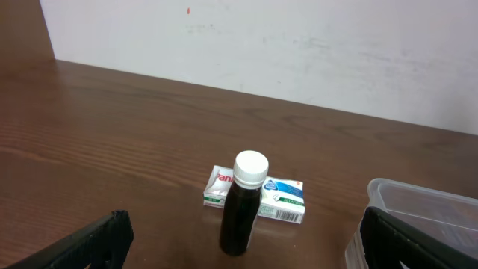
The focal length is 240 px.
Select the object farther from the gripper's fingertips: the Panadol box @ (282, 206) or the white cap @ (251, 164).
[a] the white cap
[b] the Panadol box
b
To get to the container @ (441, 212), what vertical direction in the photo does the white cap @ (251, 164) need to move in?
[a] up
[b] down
b
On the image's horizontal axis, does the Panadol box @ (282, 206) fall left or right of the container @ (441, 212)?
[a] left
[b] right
a
